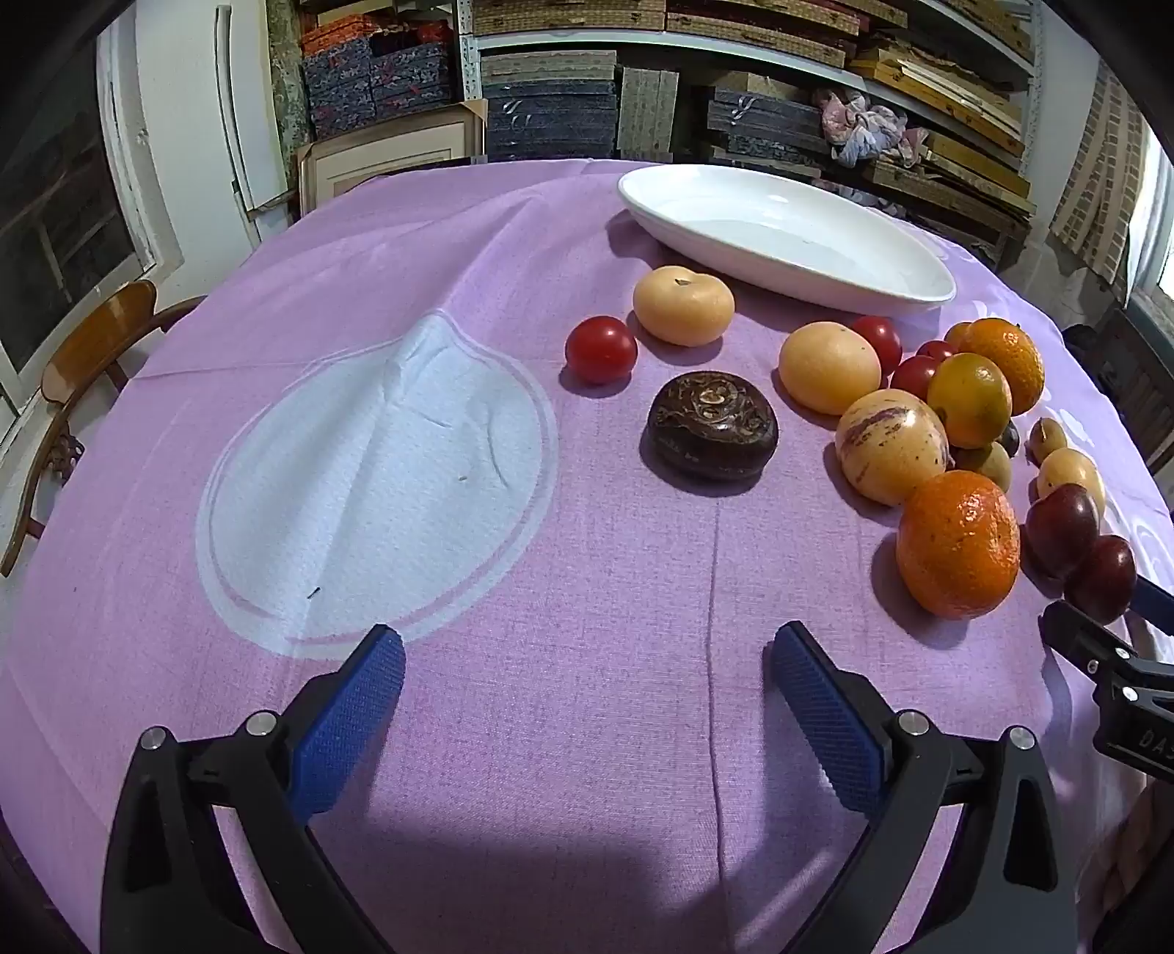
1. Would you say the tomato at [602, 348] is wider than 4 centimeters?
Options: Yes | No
No
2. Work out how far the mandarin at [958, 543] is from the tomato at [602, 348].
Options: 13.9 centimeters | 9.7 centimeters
13.9 centimeters
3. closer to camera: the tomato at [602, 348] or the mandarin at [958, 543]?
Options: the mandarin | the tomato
the mandarin
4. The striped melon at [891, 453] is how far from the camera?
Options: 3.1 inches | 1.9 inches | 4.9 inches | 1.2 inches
4.9 inches
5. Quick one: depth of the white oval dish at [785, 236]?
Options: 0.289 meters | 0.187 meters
0.289 meters
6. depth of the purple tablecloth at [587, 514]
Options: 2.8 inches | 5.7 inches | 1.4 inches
5.7 inches
